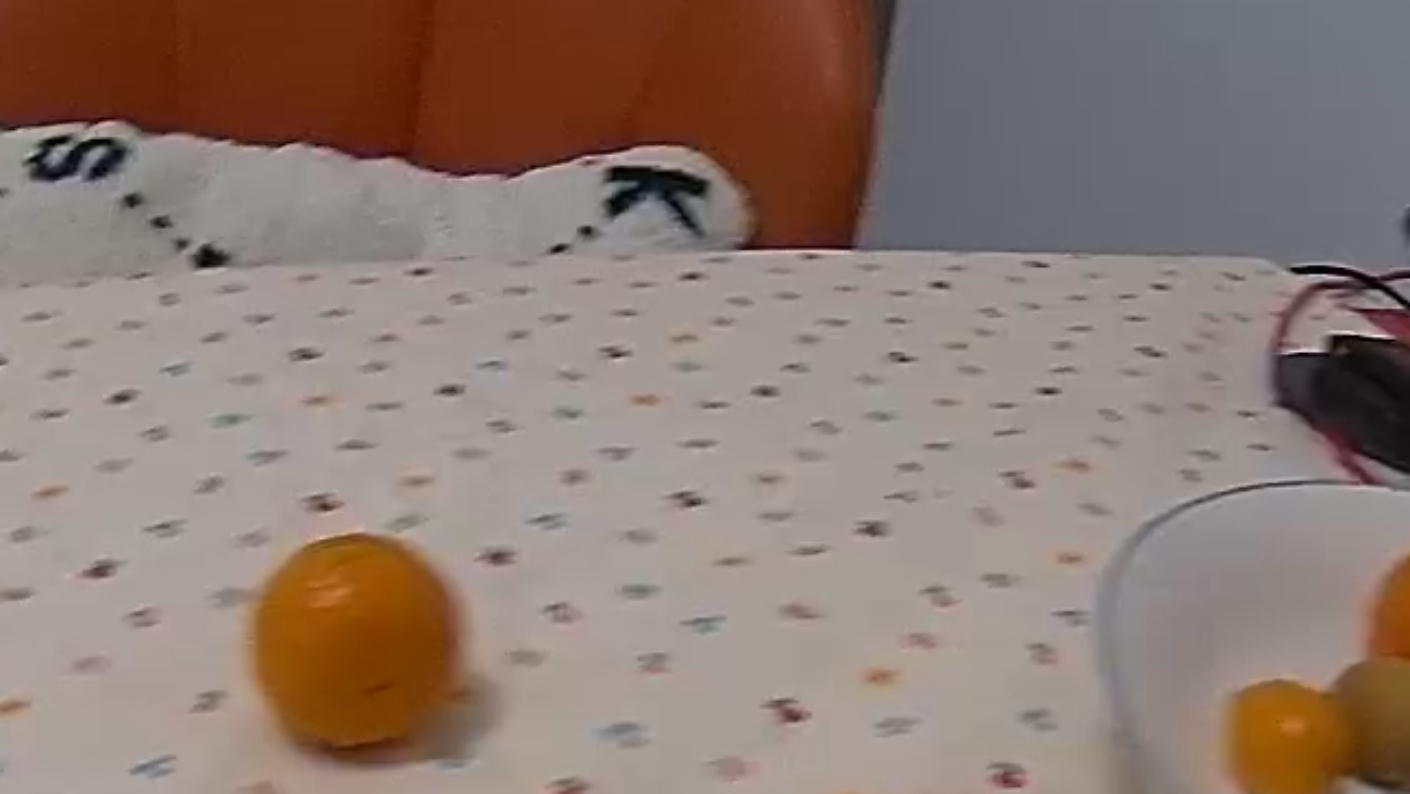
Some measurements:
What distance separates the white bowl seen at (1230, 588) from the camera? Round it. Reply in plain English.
Seen from the camera, the white bowl seen at (1230, 588) lies at a depth of 33 centimetres.
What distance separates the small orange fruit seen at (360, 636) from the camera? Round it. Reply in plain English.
Seen from the camera, the small orange fruit seen at (360, 636) lies at a depth of 28 centimetres.
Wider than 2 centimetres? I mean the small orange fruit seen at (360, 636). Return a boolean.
True
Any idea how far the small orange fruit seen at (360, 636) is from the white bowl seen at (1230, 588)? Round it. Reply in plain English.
The white bowl seen at (1230, 588) lies at a distance from the small orange fruit seen at (360, 636) of about 18 centimetres.
